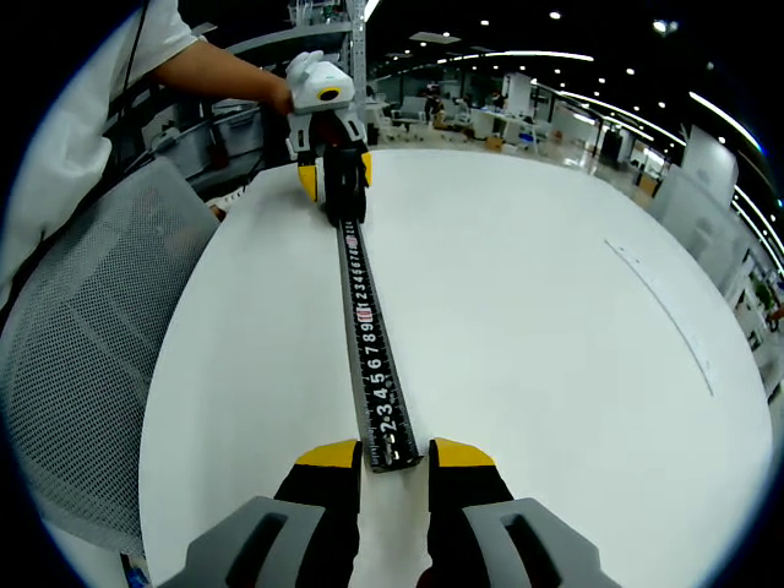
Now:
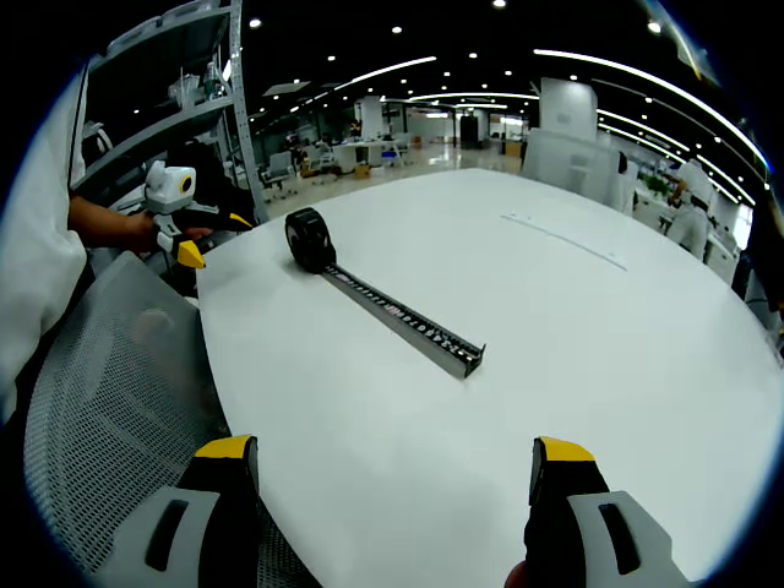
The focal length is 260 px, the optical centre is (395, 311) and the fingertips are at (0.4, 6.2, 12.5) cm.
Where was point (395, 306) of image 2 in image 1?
[371, 311]
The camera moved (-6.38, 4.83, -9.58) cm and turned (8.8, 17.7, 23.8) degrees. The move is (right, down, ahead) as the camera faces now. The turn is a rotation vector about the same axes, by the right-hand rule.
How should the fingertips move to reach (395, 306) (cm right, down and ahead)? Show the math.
In image 1: (371, 311)
Lens distortion: small
With the camera's turn undone = (371, 311) rotated by (-8.8, -17.7, -23.8) degrees = (297, 380)
Shift in x = 297 - 395 = -98 px
Pixels from centre = 297 - 395 = -98 px
Depth = (focal length * move right - pixels from centre * move ahead) / shift = (260 * (-6.38) - (-98) * (-9.58)) / (-98) = (-1658.8 - 938.84) / (-98) = -2597.64 / (-98) = 26.5 cm
Right of the camera = (x - centre x) * depth / focal length = (395 - 395) * 26.5 / 260 = 0.0 cm
Down from the camera = (y - centre y) * depth / focal length = (306 - 311) * 26.5 / 260 = -0.5 cm
From the fingertips = (right, down, depth) - fingertips = (0.0, -0.5, 26.5) - (0.4, 6.2, 12.5) = (-0.4, -6.7, 14.0) cm
Between the fingers? no
